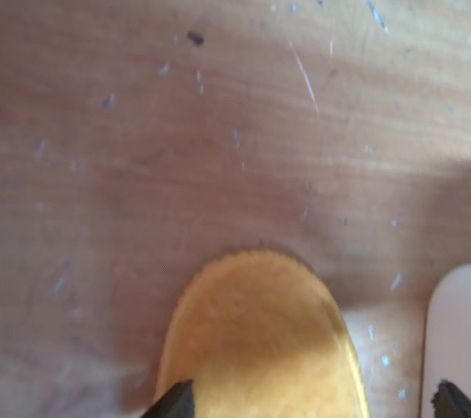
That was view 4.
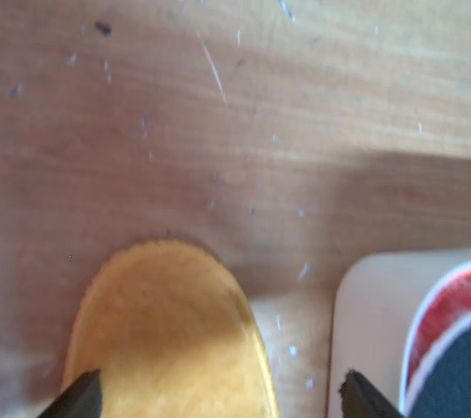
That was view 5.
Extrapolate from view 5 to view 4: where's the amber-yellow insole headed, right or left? Right
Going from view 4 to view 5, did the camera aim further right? Yes
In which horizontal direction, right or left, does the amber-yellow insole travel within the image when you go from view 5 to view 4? Right
